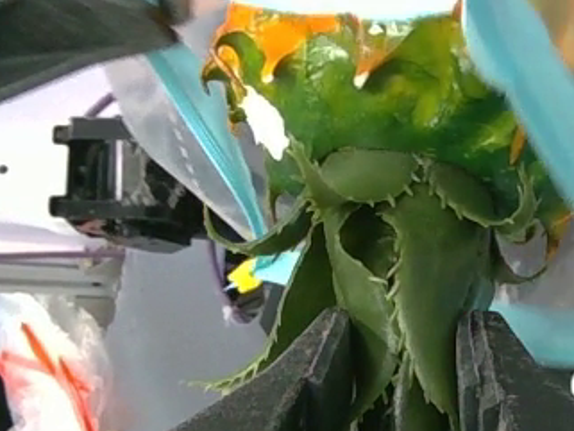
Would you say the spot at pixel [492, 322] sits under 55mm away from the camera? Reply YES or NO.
NO.
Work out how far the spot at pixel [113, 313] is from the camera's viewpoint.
907mm.
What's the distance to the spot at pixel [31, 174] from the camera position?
523mm.
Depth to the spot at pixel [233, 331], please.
648mm.
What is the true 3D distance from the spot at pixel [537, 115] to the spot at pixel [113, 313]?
831mm.
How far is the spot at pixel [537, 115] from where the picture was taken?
116mm.
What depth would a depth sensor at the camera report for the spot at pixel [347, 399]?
131mm.
